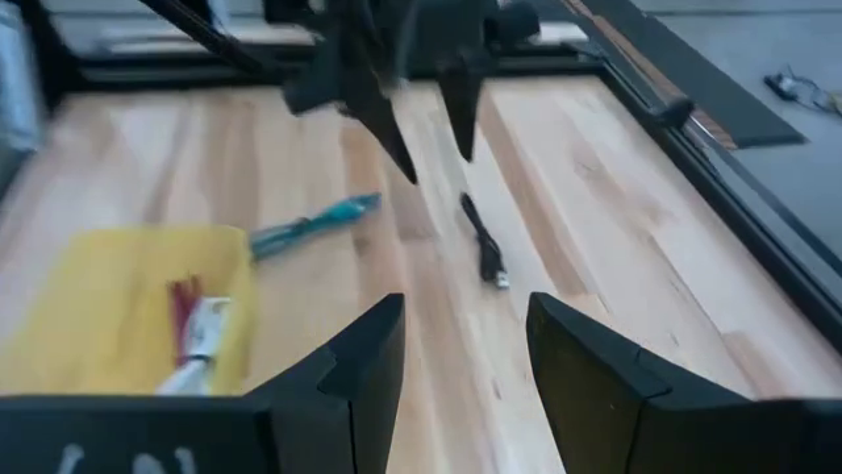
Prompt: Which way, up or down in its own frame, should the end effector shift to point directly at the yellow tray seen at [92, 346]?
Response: Down.

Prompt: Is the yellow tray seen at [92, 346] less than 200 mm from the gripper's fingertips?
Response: No.

